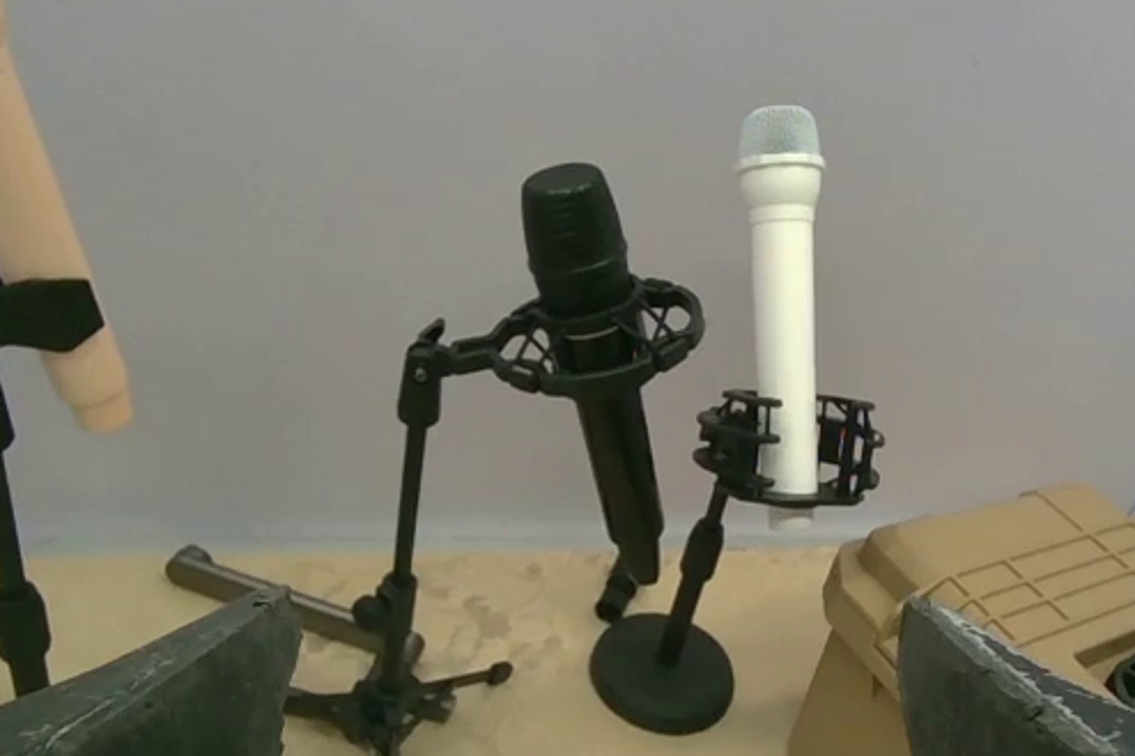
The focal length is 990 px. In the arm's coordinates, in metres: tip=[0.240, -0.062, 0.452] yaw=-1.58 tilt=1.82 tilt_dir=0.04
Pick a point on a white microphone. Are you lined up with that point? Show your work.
White microphone: pixel (782, 166)
Going straight down, the gripper lands: below the picture
Error right in the picture ≈ 0.091 m
Error up in the picture ≈ 0.414 m
Picture right, in the arm's axes = (cos(yaw), sin(yaw)) = (cos(-1.58), sin(-1.58)) = (-0.009, -1.000)
Picture up, in the arm's axes = (-sin(yaw), cos(yaw)) = (1.000, -0.009)
Move = error right * picture right + error up * picture up = 0.091 * (-0.009, -1.000) + 0.414 * (1.000, -0.009) = (0.413, -0.095) m
Target = tip + move = (0.240, -0.062) + (0.413, -0.095) = (0.653, -0.157) m
Distance to move = sqrt(0.413^2 + (-0.095)^2) = 0.424 m
Lined up (within 0.02 m)? 0.424 >= 0.02, so no
